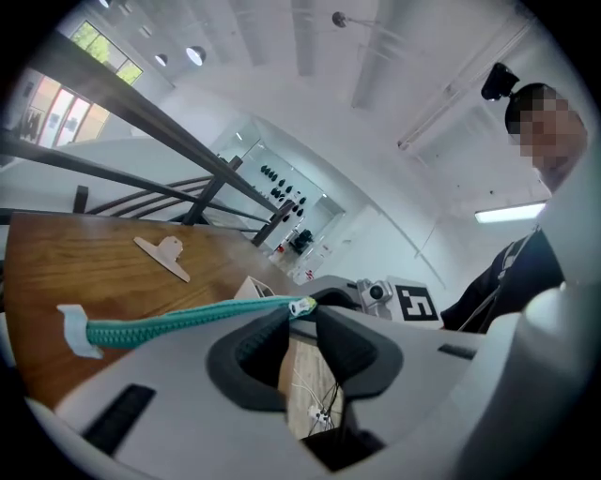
(1) What distance is pixel (264, 229) from the camera at? [m]
Solution: Approximately 2.07 metres.
(2) Find the depth of pixel (220, 127). [m]
Solution: 2.44 metres.
(3) Taking depth into account, what's the distance between pixel (220, 127) and pixel (404, 235)? [m]
Solution: 4.38 metres
